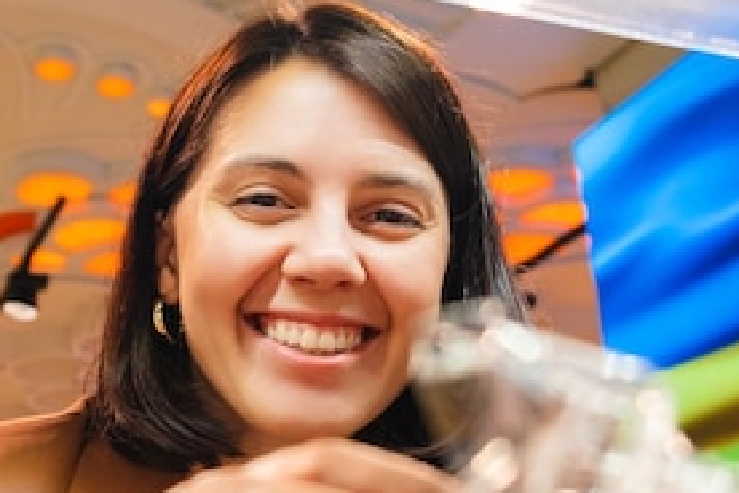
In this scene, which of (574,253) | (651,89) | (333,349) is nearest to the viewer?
(333,349)

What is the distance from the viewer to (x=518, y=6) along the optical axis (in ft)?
3.97

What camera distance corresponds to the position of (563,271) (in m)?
7.21

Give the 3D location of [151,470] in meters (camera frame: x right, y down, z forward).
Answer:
(-0.19, 0.20, 1.19)

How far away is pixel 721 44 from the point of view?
50.0 inches

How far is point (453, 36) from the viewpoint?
4751 mm

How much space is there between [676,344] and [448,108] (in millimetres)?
404

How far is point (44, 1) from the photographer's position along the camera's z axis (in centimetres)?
455

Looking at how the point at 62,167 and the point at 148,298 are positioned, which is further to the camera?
the point at 62,167

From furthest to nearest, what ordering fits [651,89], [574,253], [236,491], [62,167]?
[574,253] > [62,167] > [651,89] > [236,491]

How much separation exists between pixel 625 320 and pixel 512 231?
4.83 meters

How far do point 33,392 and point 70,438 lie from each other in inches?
321

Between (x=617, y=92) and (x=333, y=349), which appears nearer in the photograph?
(x=333, y=349)

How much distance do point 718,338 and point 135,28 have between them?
11.8ft

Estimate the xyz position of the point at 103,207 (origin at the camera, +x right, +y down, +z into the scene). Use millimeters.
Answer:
(-1200, -176, 6144)

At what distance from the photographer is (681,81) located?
5.25ft

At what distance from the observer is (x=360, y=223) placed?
3.73 ft

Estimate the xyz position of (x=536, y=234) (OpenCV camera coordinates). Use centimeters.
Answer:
(78, -5, 656)

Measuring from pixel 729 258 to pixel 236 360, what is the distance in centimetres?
60

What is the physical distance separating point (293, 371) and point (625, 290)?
643 mm

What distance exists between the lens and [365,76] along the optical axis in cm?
122

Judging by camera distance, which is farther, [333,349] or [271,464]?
[333,349]

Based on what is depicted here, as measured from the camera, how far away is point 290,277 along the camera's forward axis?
1.09m
